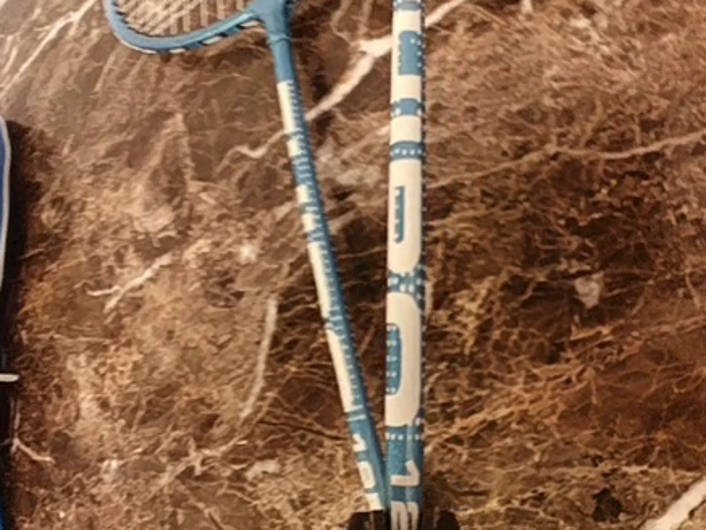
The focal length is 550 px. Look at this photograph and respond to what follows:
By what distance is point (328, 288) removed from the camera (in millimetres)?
152

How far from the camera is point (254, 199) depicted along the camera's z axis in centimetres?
18.9

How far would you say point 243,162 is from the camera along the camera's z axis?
19.5cm

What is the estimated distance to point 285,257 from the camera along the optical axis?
179 mm

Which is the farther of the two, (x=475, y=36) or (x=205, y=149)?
(x=205, y=149)

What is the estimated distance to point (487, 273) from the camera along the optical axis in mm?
144

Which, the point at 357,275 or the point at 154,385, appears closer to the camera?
the point at 357,275

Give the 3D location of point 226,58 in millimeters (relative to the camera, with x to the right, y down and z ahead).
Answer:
(-52, -82, 210)

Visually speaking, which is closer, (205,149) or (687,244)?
(687,244)

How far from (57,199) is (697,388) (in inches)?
11.36

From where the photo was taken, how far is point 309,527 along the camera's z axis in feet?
0.525

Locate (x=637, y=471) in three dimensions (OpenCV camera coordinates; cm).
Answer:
(6.8, 5.1, 11.6)

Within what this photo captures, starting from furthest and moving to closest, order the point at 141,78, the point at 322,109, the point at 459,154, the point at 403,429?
1. the point at 141,78
2. the point at 322,109
3. the point at 459,154
4. the point at 403,429

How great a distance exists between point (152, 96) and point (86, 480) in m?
0.177

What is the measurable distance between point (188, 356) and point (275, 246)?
54mm

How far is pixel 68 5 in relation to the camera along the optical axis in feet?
1.004

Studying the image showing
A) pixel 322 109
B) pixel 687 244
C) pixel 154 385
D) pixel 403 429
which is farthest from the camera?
pixel 154 385

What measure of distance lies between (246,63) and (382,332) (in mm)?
118

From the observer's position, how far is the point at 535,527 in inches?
4.98

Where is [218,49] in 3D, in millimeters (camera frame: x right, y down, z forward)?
(-57, -89, 214)

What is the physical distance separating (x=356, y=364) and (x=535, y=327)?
0.048 meters

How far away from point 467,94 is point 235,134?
0.090 meters

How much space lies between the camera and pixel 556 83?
0.461 ft
